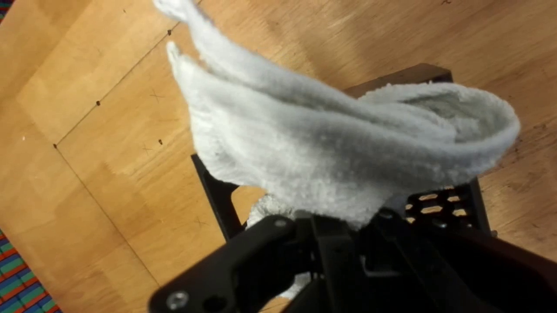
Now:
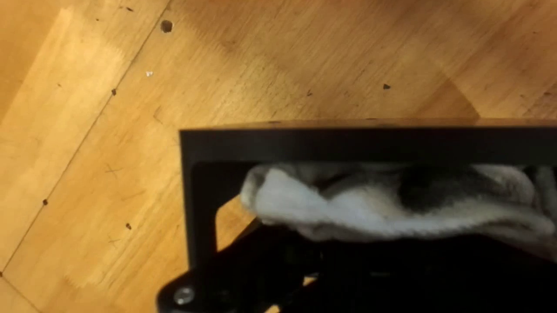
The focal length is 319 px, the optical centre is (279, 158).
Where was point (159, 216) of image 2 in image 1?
[185, 141]
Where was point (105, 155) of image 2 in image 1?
[152, 82]
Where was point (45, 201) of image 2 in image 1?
[98, 103]
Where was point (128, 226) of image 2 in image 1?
[160, 141]
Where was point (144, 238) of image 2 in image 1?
[171, 154]
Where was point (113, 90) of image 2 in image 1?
[169, 30]
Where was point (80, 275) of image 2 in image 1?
[116, 165]
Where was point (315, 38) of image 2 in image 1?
[344, 42]
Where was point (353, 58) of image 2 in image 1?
[368, 70]
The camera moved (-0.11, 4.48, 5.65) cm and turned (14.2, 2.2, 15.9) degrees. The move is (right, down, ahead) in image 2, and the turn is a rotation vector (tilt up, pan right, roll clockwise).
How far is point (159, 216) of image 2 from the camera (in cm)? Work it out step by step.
In image 1: (185, 141)
Lens distortion: small
With the camera's turn undone = (185, 141) rotated by (-14.2, -2.2, -15.9) degrees = (179, 250)
Shift in y = 250 - 216 = 34 px
Pixels from centre = 250 - 158 = 92 px
Depth = (focal length * move down - pixels from centre * move ahead) / shift = (319 * 4.48 - 92 * 5.65) / 34 = (1429.12 - 519.8) / 34 = 909.32 / 34 = 26.7 cm
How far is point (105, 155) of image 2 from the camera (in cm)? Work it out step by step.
In image 1: (152, 82)
Lens distortion: small
With the camera's turn undone = (152, 82) rotated by (-14.2, -2.2, -15.9) degrees = (134, 200)
Shift in y = 200 - 155 = 45 px
Pixels from centre = 200 - 158 = 42 px
Depth = (focal length * move down - pixels from centre * move ahead) / shift = (319 * 4.48 - 42 * 5.65) / 45 = (1429.12 - 237.3) / 45 = 1191.82 / 45 = 26.5 cm
